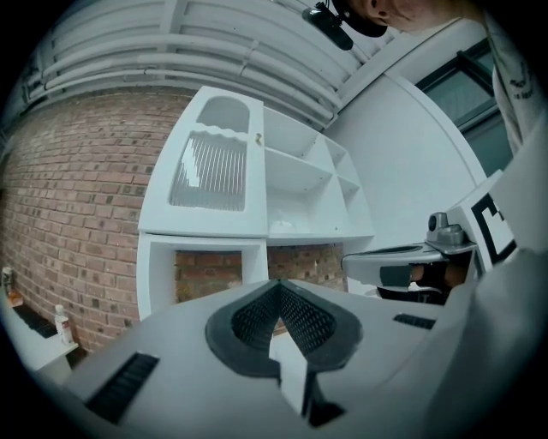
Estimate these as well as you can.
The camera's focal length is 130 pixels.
**How much distance separates the camera from point (318, 245)? Answer in centimetres. Just the number.**
81.1

**Can you see whether point (231, 160) or point (307, 182) is farther from the camera?**
point (307, 182)

**How far off is point (301, 243) from whoever took this picture? Answer in centimetres. Just the number.**
56.2

**Point (247, 239) — depth? Answer in centimetres. Just the number.**
30.8

**From the camera, how far is point (335, 124)? Answer in centimetres. Just the number.**
125.7

**What distance separates point (383, 215) from the camera? Answer in centimetres. Just the number.**
83.1

**How far is point (383, 215) away from point (335, 124)? Answer in centimetres. Just the number.**
117.5

